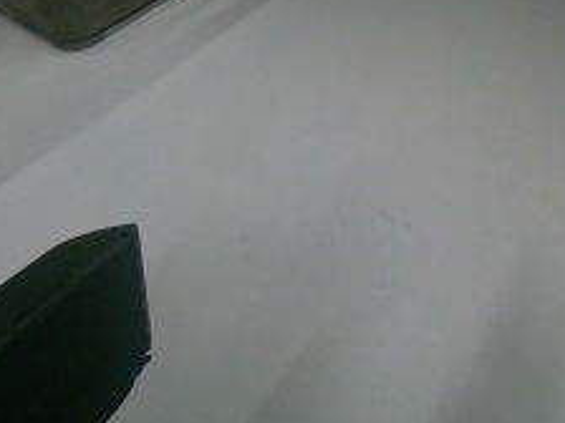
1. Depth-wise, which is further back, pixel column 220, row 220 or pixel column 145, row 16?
pixel column 145, row 16
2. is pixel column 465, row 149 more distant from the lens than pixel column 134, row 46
no
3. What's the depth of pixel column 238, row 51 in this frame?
208mm
